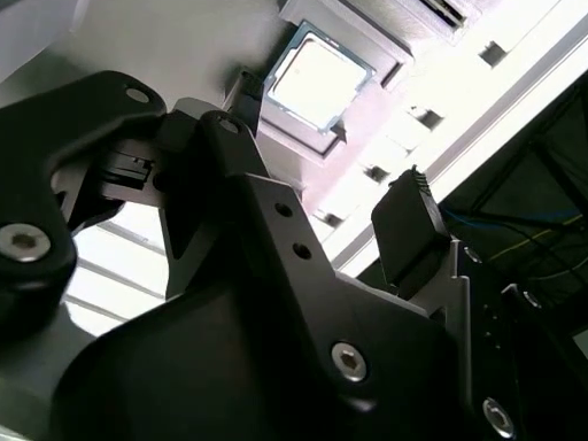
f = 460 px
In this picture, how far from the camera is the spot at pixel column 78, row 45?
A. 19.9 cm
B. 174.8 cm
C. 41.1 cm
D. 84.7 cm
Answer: A
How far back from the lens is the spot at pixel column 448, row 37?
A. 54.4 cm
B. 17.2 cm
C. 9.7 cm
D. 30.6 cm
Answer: B
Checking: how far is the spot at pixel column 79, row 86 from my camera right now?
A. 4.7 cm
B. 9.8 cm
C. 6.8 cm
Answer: B
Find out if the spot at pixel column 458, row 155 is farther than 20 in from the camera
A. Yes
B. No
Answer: B
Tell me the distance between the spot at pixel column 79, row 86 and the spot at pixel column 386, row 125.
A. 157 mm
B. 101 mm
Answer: A
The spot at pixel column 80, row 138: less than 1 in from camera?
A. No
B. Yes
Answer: A
